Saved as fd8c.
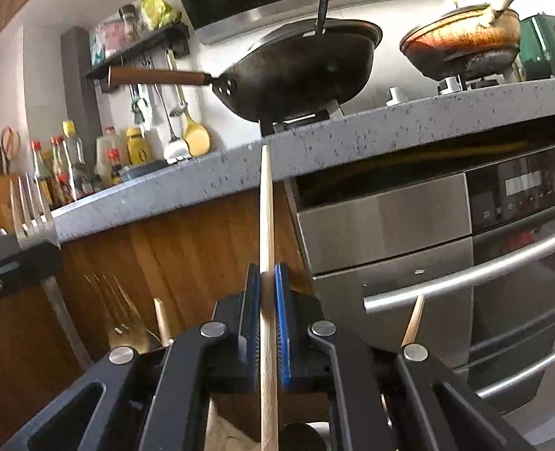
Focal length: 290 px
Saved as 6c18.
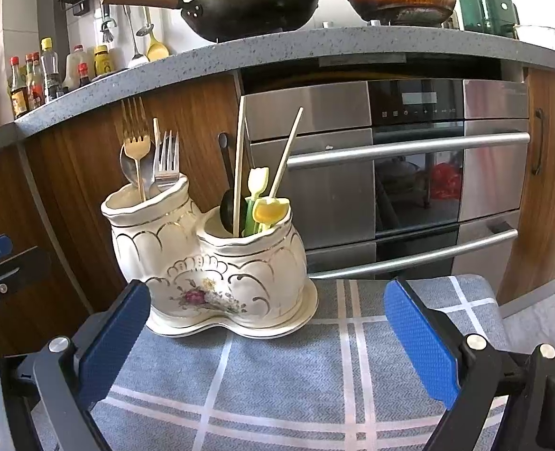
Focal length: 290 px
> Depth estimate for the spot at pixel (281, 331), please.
249 millimeters
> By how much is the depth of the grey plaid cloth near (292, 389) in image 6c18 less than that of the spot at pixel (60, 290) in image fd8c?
201 millimeters
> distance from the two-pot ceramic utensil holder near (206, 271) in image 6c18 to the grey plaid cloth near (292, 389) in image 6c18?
123 millimeters
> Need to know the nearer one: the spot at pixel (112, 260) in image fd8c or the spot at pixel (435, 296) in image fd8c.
the spot at pixel (435, 296) in image fd8c
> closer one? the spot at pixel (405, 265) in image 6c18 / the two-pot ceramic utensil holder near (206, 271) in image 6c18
the two-pot ceramic utensil holder near (206, 271) in image 6c18
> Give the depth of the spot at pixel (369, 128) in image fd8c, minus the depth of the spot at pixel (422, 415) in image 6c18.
89 millimeters
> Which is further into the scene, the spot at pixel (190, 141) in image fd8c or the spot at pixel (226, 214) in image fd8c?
the spot at pixel (190, 141) in image fd8c
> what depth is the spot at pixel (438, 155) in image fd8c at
369 millimeters
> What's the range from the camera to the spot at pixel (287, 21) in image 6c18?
545 millimeters
